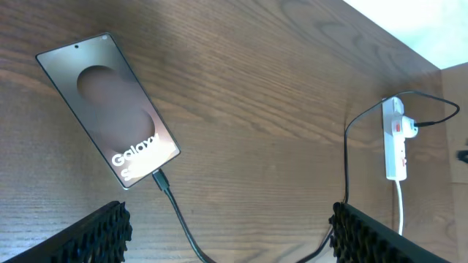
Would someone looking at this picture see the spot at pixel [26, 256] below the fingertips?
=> yes
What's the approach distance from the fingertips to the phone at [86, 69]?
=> 18.4 cm
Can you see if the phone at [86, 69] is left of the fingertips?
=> yes
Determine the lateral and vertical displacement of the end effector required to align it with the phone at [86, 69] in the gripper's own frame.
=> left by 15.9 cm / up by 2.2 cm
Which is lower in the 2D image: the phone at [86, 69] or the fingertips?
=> the fingertips
